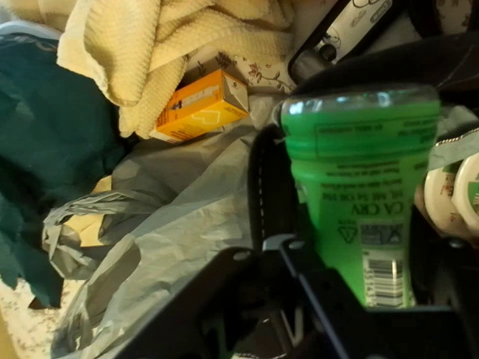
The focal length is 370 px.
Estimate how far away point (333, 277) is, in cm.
10.0
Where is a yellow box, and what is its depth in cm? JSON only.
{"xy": [206, 105], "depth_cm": 41.7}
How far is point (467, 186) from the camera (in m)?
0.377
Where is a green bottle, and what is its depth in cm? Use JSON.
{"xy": [359, 133], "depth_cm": 12.5}
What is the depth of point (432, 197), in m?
0.402
